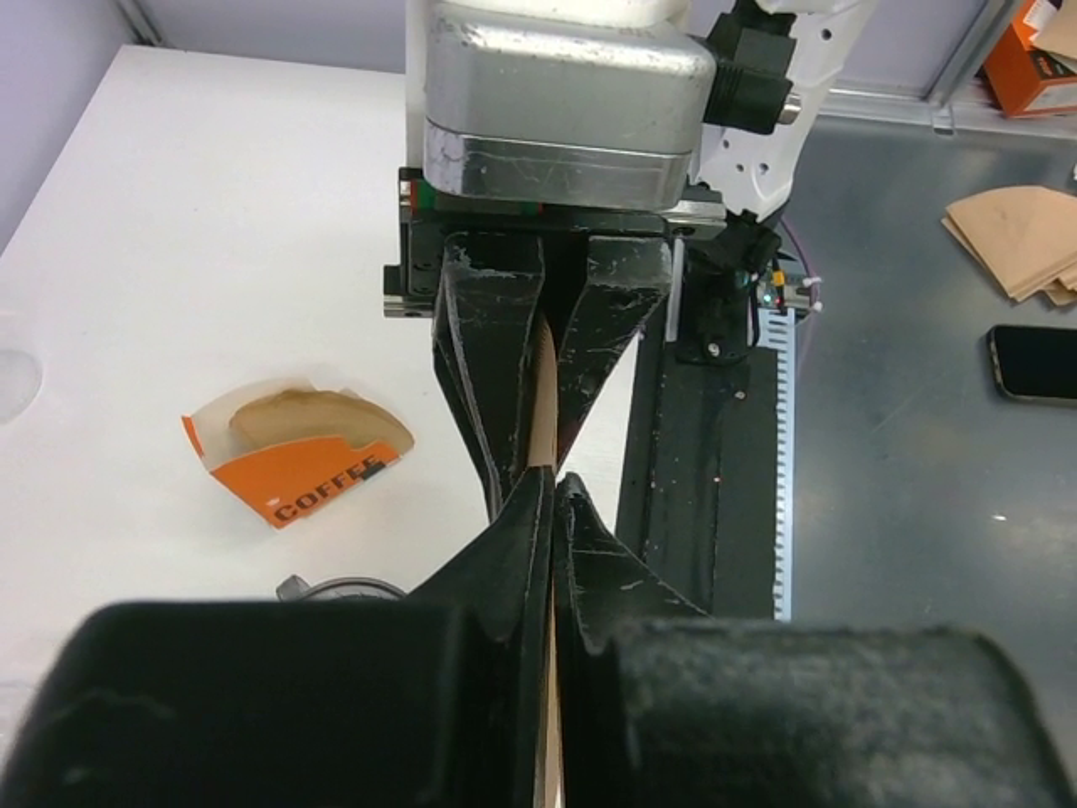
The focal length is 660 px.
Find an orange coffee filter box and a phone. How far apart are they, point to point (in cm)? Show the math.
Orange coffee filter box: pixel (286, 445), depth ~ 50.6 cm
Phone: pixel (1034, 361), depth ~ 64.0 cm
Gap across the image ~ 68.4 cm
Depth gap = 64.0 - 50.6 = 13.4 cm
Distance = sqrt(gap across the image**2 + depth gap**2) = sqrt(68.4**2 + 13.4**2) = 69.7 cm
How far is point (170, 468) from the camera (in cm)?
62.1
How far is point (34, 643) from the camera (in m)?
0.560
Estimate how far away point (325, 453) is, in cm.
54.4
